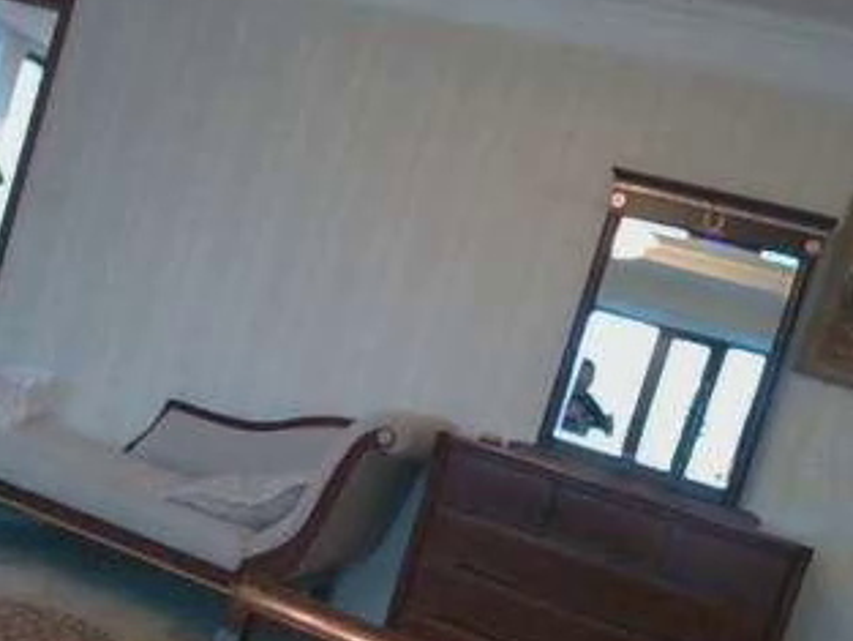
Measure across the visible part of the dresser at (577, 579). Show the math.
Physical size: about 148.8 cm
Edge pixels: (414, 535), (779, 635)
Size in pixels = sqrt((779 - 414)^2 + (635 - 535)^2) = 378 px
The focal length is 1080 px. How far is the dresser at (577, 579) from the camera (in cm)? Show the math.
Depth = focal length * physical size / size in pixels = 1080 * 148.8 / 378 = 425.1 cm
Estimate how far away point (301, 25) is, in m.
5.243
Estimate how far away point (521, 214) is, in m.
4.977
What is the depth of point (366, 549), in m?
4.827
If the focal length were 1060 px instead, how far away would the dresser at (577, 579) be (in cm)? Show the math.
Depth = focal length * physical size / size in pixels = 1060 * 148.8 / 378 = 417.3 cm
